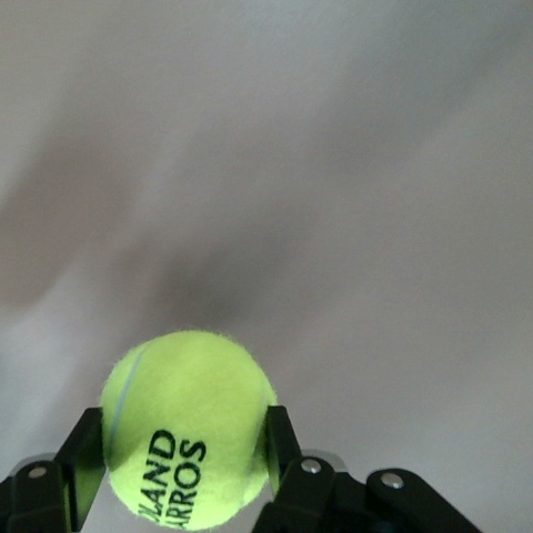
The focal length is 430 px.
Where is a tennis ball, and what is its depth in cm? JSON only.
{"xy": [187, 399], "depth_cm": 13.4}
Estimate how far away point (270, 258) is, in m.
0.34
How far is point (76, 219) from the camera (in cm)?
34.9
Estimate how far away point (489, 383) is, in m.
0.36
